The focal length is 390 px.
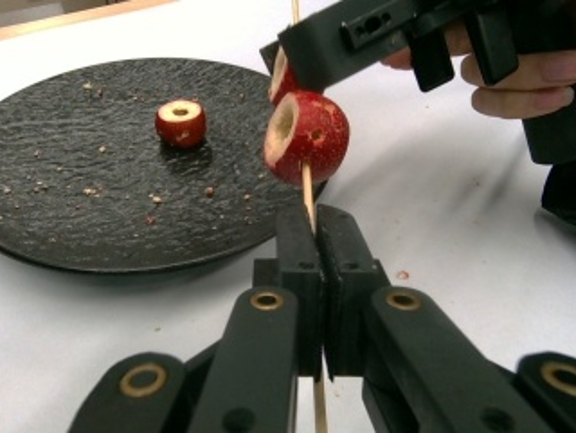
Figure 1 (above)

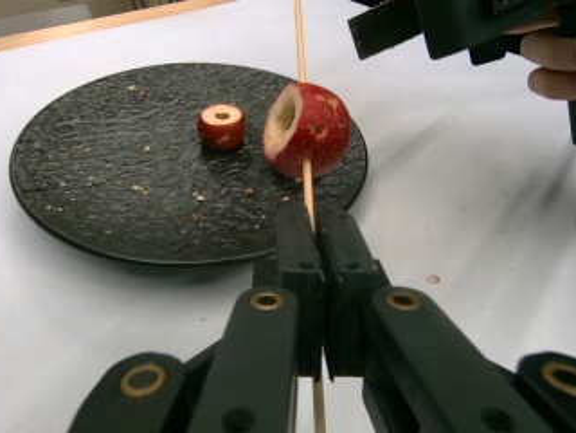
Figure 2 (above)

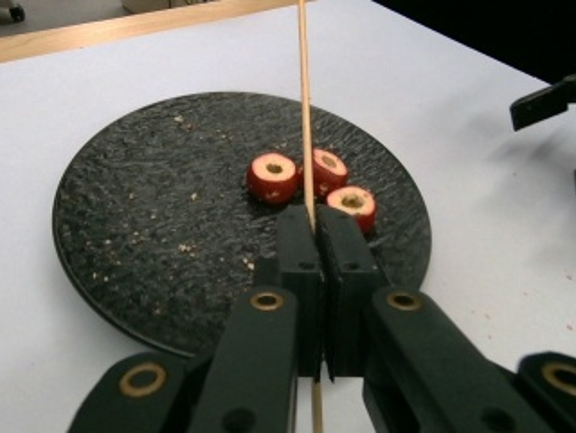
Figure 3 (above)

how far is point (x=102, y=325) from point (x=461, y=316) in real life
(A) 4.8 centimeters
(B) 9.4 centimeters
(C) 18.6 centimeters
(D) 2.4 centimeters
C
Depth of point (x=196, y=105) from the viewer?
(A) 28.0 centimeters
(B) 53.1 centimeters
A
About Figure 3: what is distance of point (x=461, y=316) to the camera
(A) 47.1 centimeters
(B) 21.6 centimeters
B
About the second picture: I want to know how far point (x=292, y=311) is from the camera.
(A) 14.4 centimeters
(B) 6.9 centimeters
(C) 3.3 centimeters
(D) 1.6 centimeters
B
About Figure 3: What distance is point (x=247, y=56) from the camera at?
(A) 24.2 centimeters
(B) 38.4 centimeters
B
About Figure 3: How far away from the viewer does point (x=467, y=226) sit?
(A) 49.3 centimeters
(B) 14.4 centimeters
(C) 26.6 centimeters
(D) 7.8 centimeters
C
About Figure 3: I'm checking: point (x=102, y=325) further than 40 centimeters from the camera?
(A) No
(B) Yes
A
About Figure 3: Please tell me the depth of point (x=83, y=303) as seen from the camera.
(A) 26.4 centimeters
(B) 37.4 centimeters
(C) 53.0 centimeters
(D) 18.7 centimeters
D
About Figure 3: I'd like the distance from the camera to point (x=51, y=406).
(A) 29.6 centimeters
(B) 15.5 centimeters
B
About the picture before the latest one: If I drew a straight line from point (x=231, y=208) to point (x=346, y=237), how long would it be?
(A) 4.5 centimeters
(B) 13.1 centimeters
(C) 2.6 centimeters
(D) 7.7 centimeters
B
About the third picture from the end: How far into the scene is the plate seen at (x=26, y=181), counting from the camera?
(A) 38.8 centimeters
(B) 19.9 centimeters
B
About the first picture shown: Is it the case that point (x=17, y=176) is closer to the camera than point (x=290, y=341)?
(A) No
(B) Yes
A
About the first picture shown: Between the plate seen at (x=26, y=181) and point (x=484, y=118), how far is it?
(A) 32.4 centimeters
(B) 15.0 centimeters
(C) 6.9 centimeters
A
